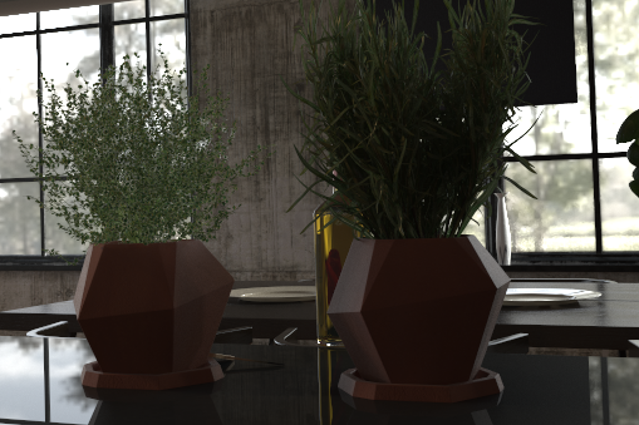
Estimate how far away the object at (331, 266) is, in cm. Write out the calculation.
Edges: (328, 212), (330, 345)
Actual size: about 13.9 cm
Size in the image = sqrt((330 - 328)^2 + (345 - 212)^2) = 133 px
Focal length: about 1110 px
Distance = focal length * actual size / size in the image = 1110 * 13.9 / 133 = 116.0 cm
